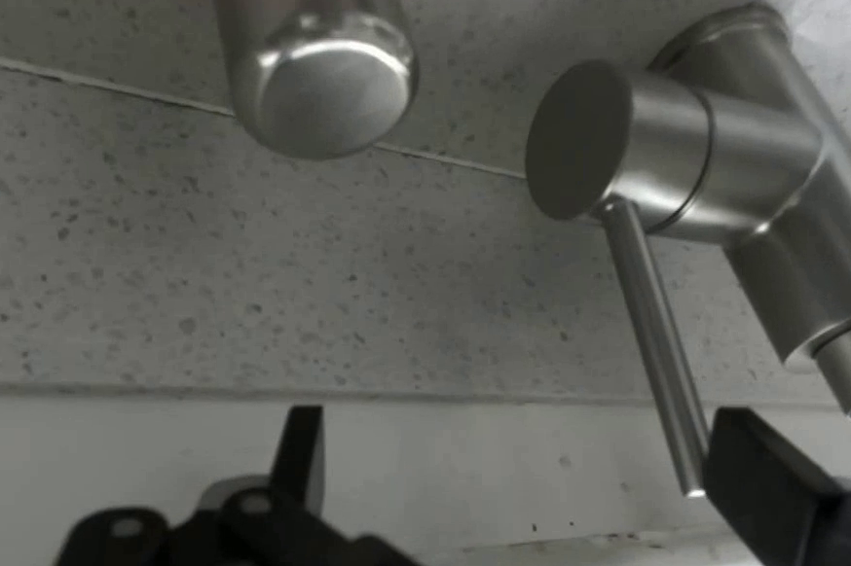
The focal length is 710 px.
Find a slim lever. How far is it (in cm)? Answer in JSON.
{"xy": [653, 345], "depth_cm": 18.1}
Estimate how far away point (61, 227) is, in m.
0.189
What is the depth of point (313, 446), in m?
0.136
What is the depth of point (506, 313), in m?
0.252
